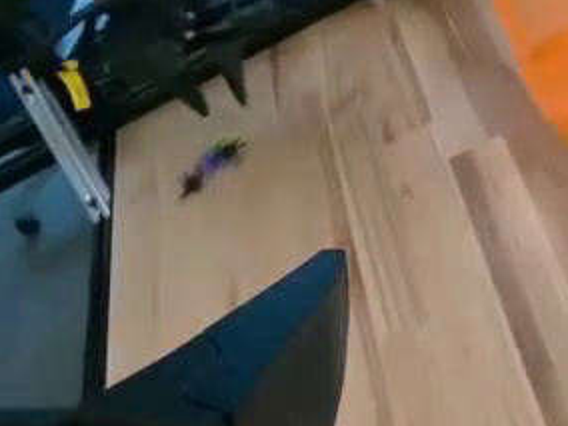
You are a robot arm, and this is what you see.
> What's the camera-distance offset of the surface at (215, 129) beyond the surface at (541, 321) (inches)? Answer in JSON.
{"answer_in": 10.1}
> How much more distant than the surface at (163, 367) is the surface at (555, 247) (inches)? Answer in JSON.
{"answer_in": 12.7}
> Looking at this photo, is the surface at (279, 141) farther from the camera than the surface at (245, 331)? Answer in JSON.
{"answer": true}
